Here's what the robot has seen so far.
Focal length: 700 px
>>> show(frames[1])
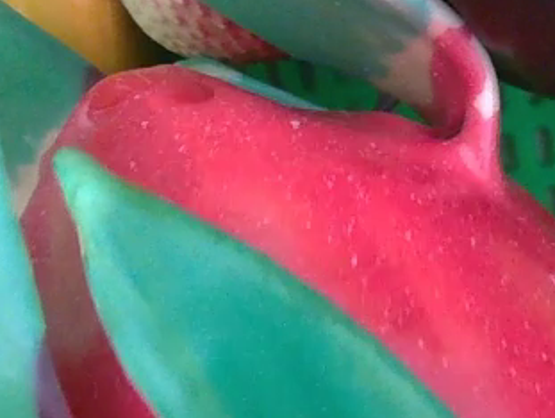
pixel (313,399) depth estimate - 2 inches
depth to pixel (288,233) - 3 inches
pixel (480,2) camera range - 3 inches
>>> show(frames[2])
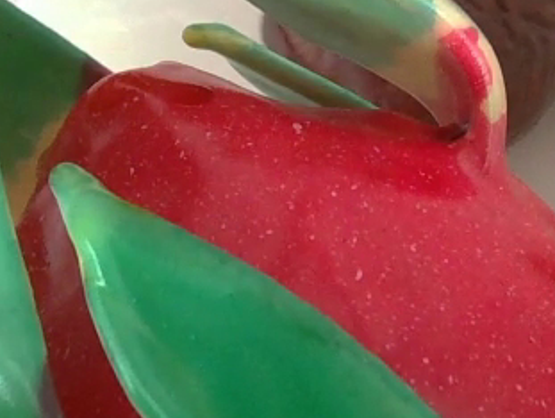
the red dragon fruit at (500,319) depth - 3 inches
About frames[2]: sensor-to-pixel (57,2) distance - 14 inches
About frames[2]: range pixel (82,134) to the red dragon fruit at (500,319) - 2 inches
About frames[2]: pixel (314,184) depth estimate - 3 inches
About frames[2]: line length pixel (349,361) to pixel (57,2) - 14 inches
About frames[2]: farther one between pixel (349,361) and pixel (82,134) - pixel (82,134)
